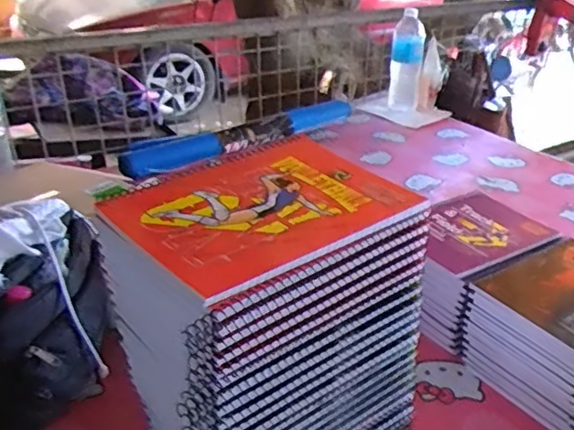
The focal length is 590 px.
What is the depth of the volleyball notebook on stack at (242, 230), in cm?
44.0
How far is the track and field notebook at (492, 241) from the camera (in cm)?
80.3
